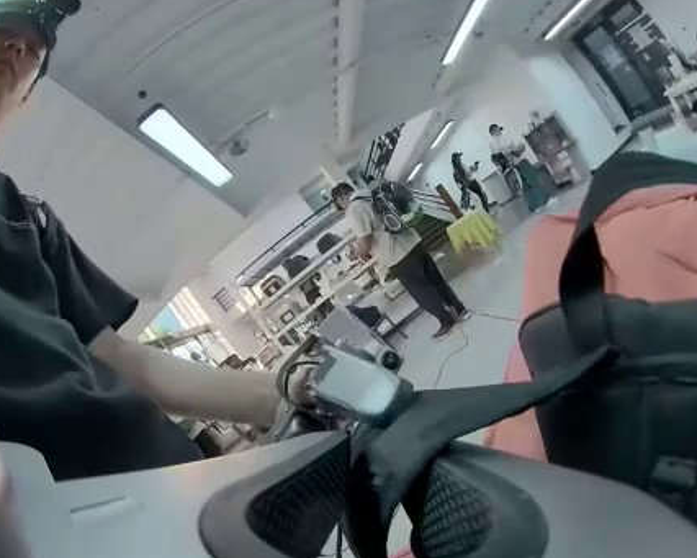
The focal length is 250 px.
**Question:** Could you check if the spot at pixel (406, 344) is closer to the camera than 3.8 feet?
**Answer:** No.

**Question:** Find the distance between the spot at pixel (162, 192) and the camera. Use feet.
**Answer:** 7.4 feet.

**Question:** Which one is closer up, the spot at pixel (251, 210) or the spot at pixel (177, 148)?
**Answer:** The spot at pixel (177, 148).

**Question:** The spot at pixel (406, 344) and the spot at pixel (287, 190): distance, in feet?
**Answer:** 9.5 feet.

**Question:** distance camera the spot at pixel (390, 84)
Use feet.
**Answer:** 10.2 feet.

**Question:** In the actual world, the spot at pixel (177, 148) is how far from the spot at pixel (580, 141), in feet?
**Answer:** 18.2 feet.

